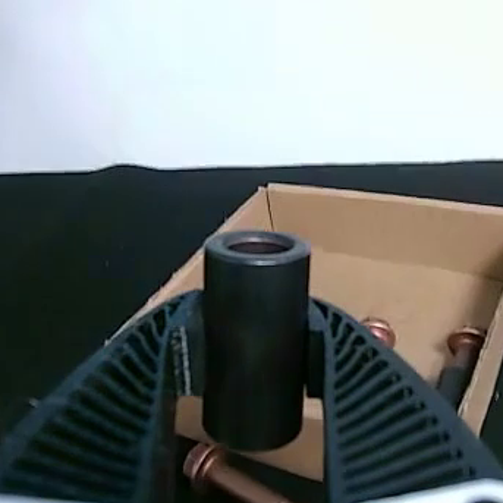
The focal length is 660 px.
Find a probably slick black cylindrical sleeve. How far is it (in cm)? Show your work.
Position in the image: (254, 274)
Edge pixels: (250, 451), (258, 231)
Apparent size = √((258 − 250)² + (451 − 231)²) = 220 px
True size ≈ 4.1 cm
Depth = focal length × true size ÷ apparent size = 660 × 4.1 ÷ 220 = 12.3 cm
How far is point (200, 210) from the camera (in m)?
0.478
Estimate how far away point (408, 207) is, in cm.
35.1
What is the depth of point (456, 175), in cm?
45.5
